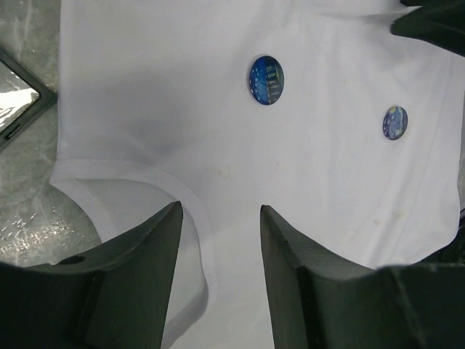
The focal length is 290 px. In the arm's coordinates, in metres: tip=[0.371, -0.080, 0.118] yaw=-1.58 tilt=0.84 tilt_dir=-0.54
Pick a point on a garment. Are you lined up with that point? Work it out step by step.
Garment: pixel (163, 125)
Going straight down, the gripper lands at: (164, 177)
Gap right in the picture: about 0.000 m
Gap up in the picture: about 0.043 m
Picture right, in the arm's axes = (cos(yaw), sin(yaw)) = (cos(-1.58), sin(-1.58)) = (-0.009, -1.000)
Picture up, in the arm's axes = (-sin(yaw), cos(yaw)) = (1.000, -0.009)
Move = gap right * picture right + gap up * picture up = 0.000 * (-0.009, -1.000) + 0.043 * (1.000, -0.009) = (0.043, 0.000) m
Target = tip + move = (0.371, -0.080) + (0.043, 0.000) = (0.414, -0.080) m
Distance to move = sqrt(0.043^2 + 0.000^2) = 0.043 m
Lined up (within 0.02 m)? 0.043 >= 0.02, so no
